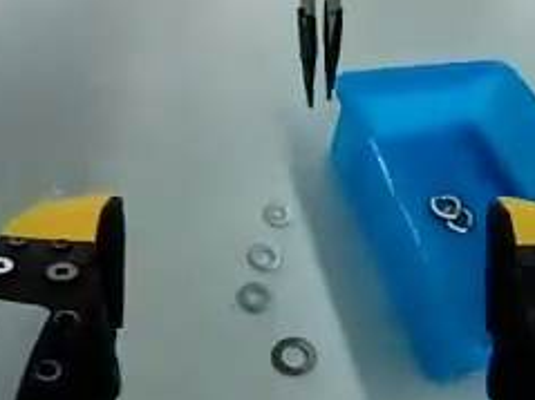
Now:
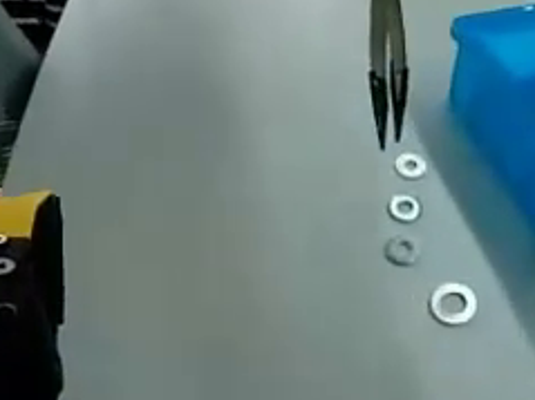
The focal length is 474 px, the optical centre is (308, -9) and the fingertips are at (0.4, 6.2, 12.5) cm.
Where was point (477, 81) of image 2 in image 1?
[356, 142]
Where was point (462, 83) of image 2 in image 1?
[343, 139]
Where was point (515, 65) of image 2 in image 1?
[402, 126]
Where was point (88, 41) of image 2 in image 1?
[9, 23]
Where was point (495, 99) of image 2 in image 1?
[374, 160]
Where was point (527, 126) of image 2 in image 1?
[402, 190]
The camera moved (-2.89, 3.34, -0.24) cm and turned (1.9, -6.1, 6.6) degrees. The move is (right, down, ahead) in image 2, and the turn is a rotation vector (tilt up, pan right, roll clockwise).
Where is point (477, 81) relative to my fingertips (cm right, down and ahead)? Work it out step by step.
In image 1: (356, 142)
Lens distortion: significant, but it mostly cancels in the depth
With the camera's turn undone = (356, 142) rotated by (-1.9, 6.1, -6.6) degrees = (427, 153)
Shift in y = 153 - 81 = 72 px
Pixels from centre = 153 - (-9) = 162 px
Depth = (focal length × move down - pixels from centre × move ahead) / shift = (474 × 3.34 - 162 × (-0.24)) / 72 = (1583.16 - (-38.88)) / 72 = 1622.04 / 72 = 22.5 cm
Right of the camera ≈ 8.5 cm
Down from the camera ≈ 4.5 cm
Offset = (right, down, depth) - fingertips = (8.5, 4.5, 22.5) - (0.4, 6.2, 12.5) = (8.1, -1.7, 10.0) cm
Between the fingers? no
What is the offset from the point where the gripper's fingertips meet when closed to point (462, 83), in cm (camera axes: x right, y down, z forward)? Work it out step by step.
In image 1: (343, 139)
Lens distortion: small
With the camera's turn undone = (343, 139) rotated by (-1.9, 6.1, -6.6) degrees = (413, 151)
Shift in y = 151 - 83 = 68 px
Pixels from centre = 151 - (-9) = 160 px
Depth = (focal length × move down - pixels from centre × move ahead) / shift = (474 × 3.34 - 160 × (-0.24)) / 68 = (1583.16 - (-38.4)) / 68 = 1621.56 / 68 = 23.8 cm
Right of the camera ≈ 8.1 cm
Down from the camera ≈ 4.9 cm
Offset = (right, down, depth) - fingertips = (8.1, 4.9, 23.8) - (0.4, 6.2, 12.5) = (7.7, -1.3, 11.3) cm
Between the fingers? no
